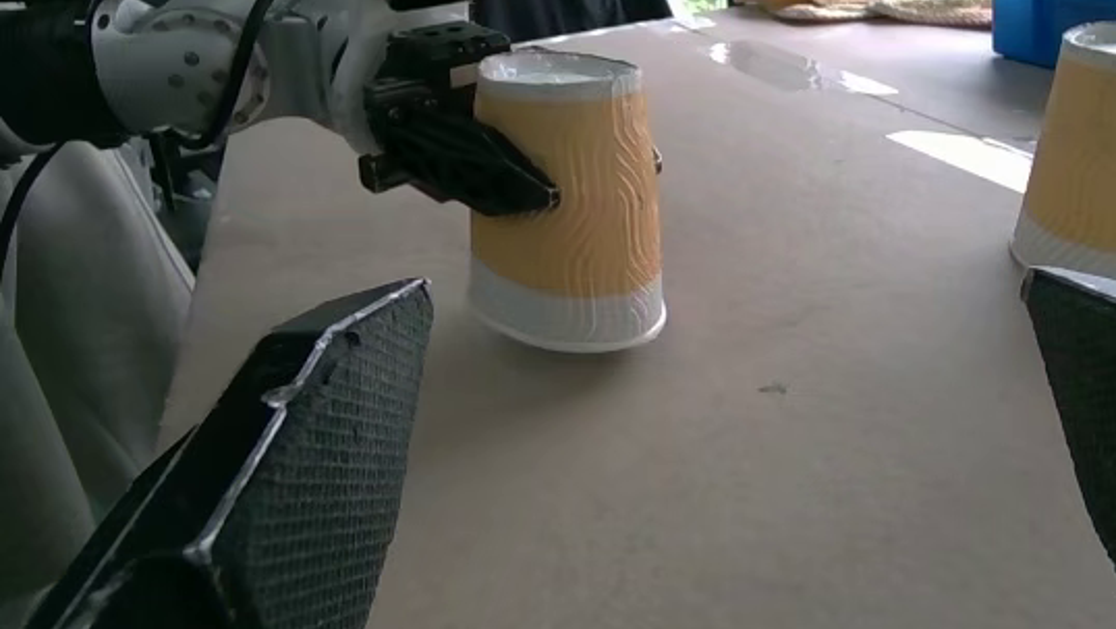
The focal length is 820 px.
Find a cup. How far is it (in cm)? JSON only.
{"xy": [565, 277], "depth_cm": 26.5}
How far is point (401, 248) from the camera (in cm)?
38.1
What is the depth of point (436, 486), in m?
0.236
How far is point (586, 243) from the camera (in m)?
0.263
